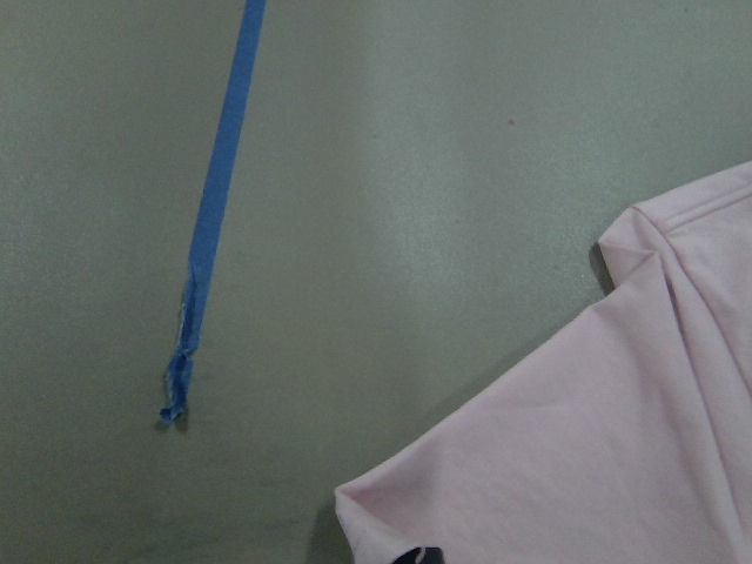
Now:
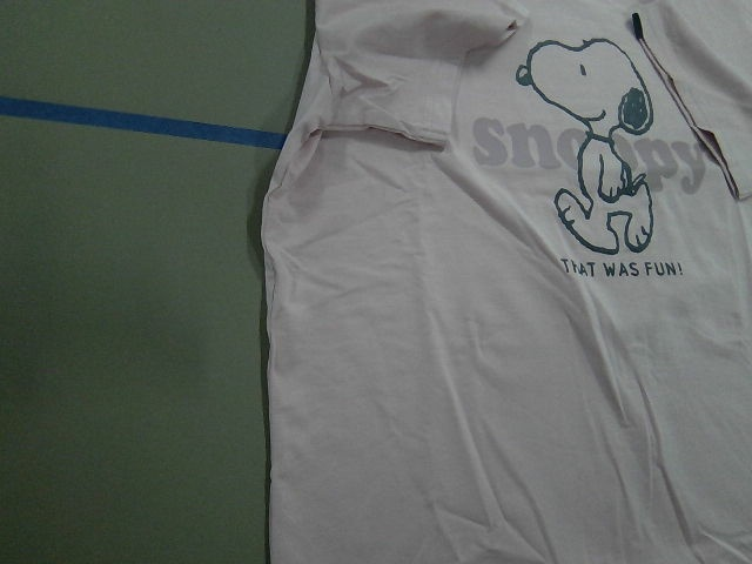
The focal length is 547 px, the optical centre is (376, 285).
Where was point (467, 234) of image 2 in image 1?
out of view
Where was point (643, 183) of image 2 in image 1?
out of view
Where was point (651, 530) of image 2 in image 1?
out of view
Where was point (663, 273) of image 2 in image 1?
out of view
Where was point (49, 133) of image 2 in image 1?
out of view
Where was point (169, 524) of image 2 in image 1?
out of view
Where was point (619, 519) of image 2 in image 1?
out of view
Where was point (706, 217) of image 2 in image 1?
out of view
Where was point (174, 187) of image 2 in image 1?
out of view
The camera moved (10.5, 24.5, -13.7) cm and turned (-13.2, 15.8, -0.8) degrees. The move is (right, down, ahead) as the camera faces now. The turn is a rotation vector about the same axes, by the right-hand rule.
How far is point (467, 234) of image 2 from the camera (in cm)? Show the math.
Match in image 1: out of view, so can't triangulate
Estimated depth: about 35.1 cm
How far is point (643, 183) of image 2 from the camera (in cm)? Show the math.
Match in image 1: out of view, so can't triangulate
Estimated depth: about 40.8 cm
